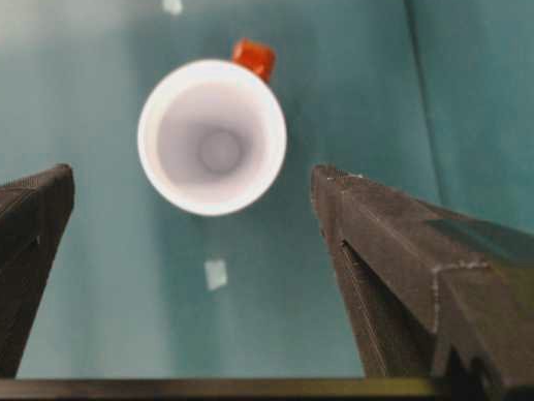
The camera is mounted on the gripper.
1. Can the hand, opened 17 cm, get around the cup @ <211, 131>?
Yes.
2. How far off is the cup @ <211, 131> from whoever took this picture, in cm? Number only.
41.3
